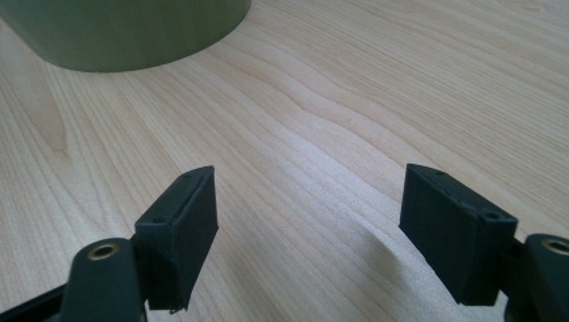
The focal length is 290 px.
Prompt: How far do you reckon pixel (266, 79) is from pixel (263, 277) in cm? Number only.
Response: 11.1

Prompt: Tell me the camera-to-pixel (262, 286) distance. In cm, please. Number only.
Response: 10.5

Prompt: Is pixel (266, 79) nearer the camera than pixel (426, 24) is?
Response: yes

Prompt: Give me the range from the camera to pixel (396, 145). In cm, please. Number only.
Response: 14.2

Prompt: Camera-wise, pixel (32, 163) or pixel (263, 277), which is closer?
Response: pixel (263, 277)

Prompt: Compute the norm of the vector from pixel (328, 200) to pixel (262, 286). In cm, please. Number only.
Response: 4.4

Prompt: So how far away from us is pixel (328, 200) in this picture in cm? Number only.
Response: 12.5

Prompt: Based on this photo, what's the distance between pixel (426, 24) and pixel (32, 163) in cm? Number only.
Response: 24.7

